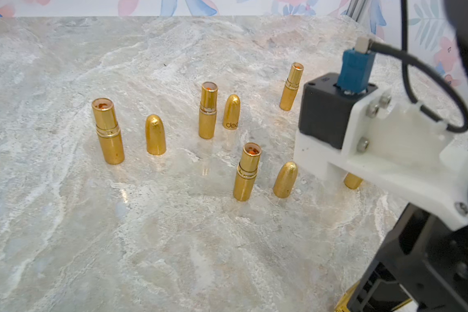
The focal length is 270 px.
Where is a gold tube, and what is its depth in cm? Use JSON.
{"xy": [110, 135], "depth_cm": 24.5}
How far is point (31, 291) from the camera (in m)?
0.189
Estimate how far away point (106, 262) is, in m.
0.212
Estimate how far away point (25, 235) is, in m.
0.211
